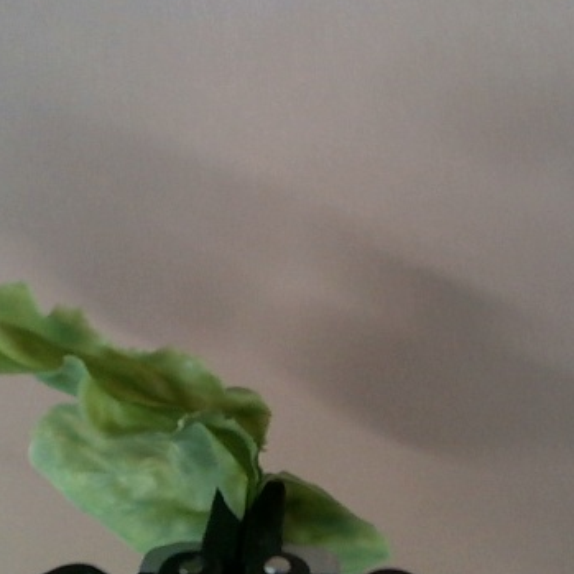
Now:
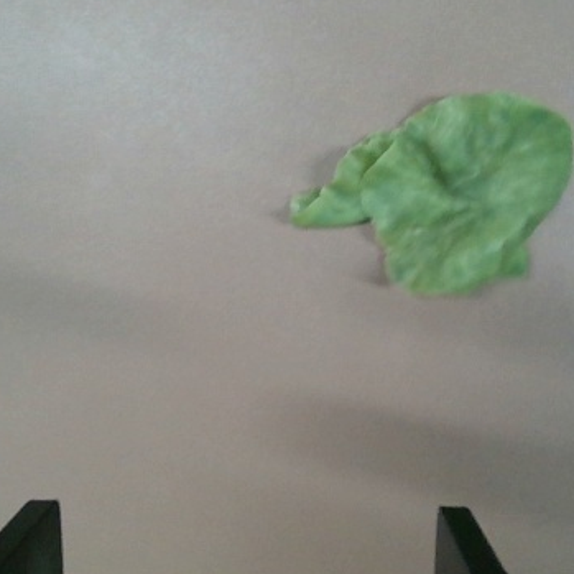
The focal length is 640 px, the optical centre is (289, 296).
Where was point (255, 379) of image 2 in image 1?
[97, 323]
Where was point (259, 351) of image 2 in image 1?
[98, 292]
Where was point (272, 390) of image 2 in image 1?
[116, 338]
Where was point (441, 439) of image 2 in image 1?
[311, 422]
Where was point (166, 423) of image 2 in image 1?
hidden
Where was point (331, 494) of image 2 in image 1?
hidden
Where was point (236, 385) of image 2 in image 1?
hidden
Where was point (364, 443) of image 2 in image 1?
hidden
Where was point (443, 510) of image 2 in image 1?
on the gripper
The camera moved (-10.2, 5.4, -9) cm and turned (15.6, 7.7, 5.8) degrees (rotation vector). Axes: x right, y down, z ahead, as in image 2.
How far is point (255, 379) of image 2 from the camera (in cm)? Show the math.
Same point in image 1: (97, 323)
Lens distortion: small
Corrected for the turn = (97, 323) rotated by (-15.6, -7.7, -5.8) degrees = (-2, 537)
Disparity in x = -2 - 255 = -257 px
Pixels from centre = -2 - 289 = -291 px
Depth = (focal length * move right - pixels from centre * move ahead) / disparity = (640 * (-10.2) - (-291) * (-9)) / (-257) = (-6528 - 2619) / (-257) = -9147 / (-257) = 35.6 cm
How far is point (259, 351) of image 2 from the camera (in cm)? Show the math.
Same point in image 1: (98, 292)
Lens distortion: small
Corrected for the turn = (98, 292) rotated by (-15.6, -7.7, -5.8) degrees = (-1, 501)
Disparity in x = -1 - 259 = -260 px
Pixels from centre = -1 - 289 = -290 px
Depth = (focal length * move right - pixels from centre * move ahead) / disparity = (640 * (-10.2) - (-290) * (-9)) / (-260) = (-6528 - 2610) / (-260) = -9138 / (-260) = 35.1 cm
